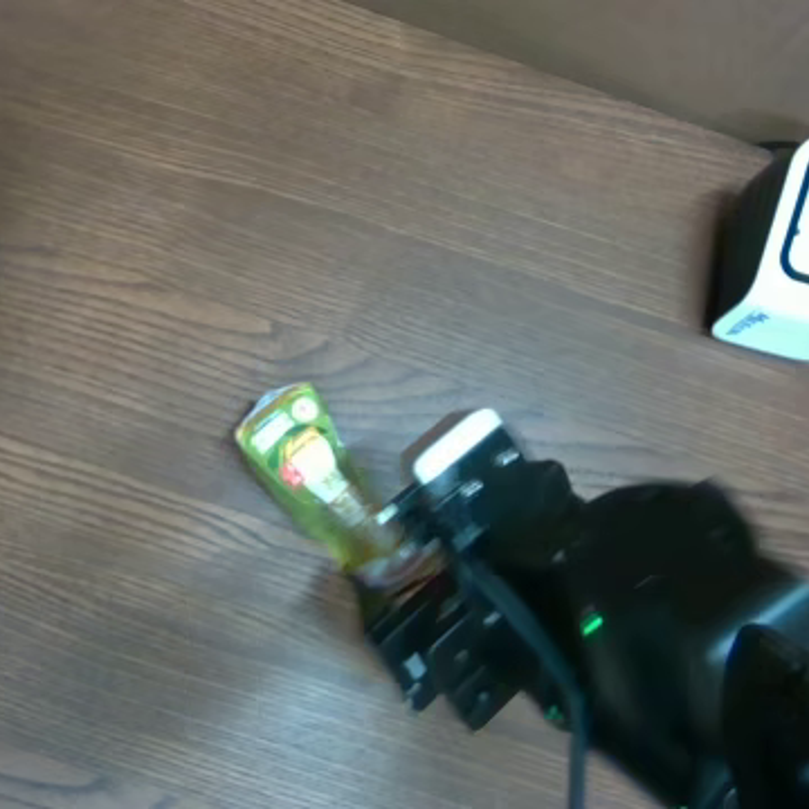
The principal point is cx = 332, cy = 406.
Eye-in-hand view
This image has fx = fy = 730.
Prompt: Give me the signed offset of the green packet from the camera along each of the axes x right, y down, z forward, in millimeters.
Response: (-25, 15, 404)

